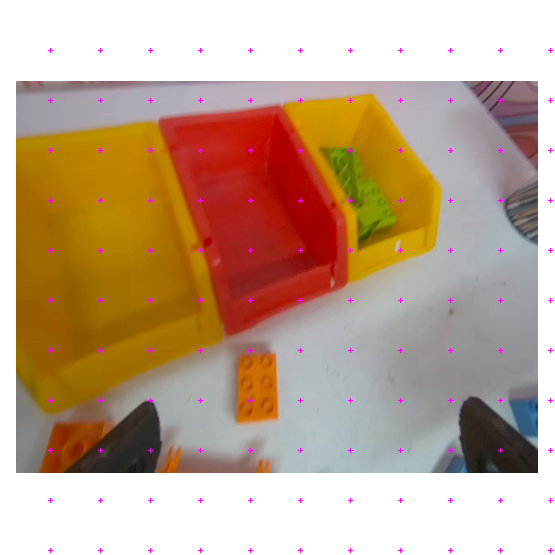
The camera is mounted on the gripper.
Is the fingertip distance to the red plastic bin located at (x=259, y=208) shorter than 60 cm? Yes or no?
yes
